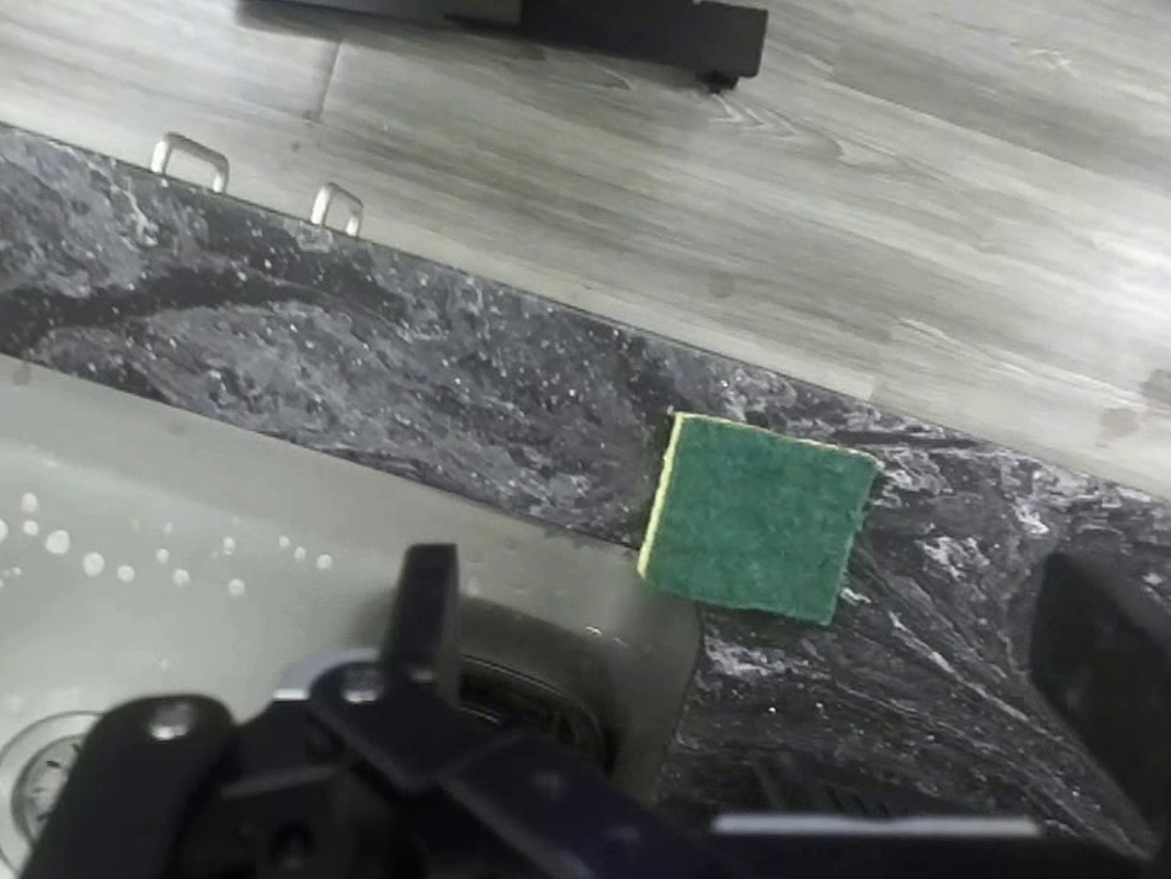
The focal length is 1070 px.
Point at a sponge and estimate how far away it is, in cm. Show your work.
Location: (754, 517)
Edges: (655, 496), (854, 545)
Size in the image = sqrt((854 - 655)^2 + (545 - 496)^2) = 205 px
Actual size: about 8.1 cm
Depth = focal length * actual size / size in the image = 1070 * 8.1 / 205 = 42.3 cm
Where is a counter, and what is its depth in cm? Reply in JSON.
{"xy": [415, 366], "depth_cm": 41.9}
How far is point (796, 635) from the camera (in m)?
0.44
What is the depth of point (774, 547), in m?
0.42
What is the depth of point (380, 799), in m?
0.11
